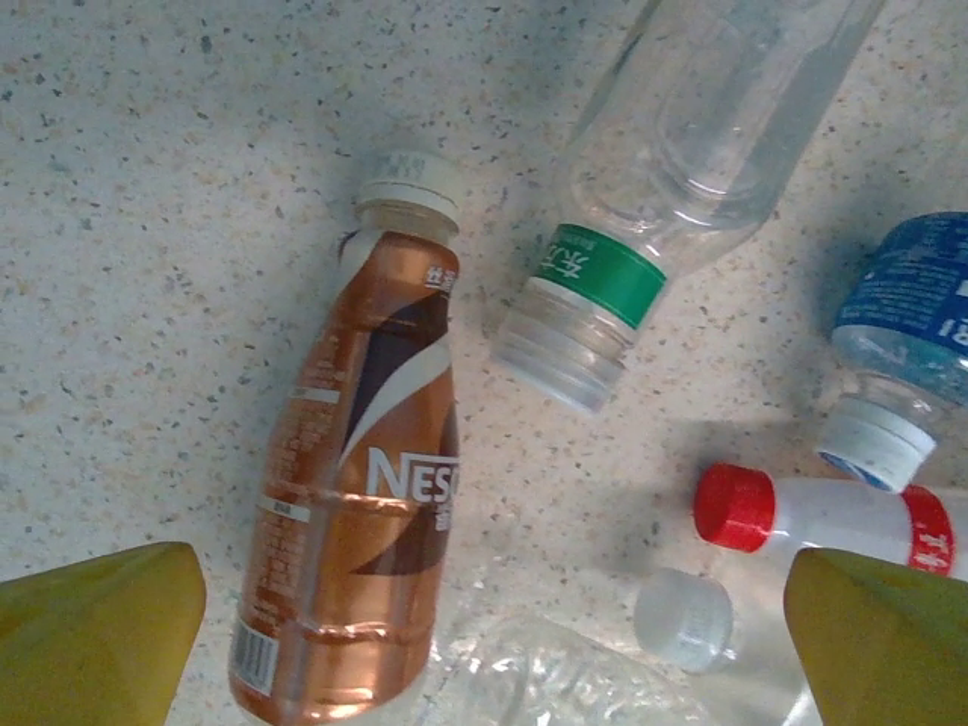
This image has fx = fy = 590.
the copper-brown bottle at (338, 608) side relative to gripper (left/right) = left
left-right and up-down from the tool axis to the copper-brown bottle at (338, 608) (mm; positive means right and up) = -39, -50
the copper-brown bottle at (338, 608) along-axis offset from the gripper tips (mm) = 36
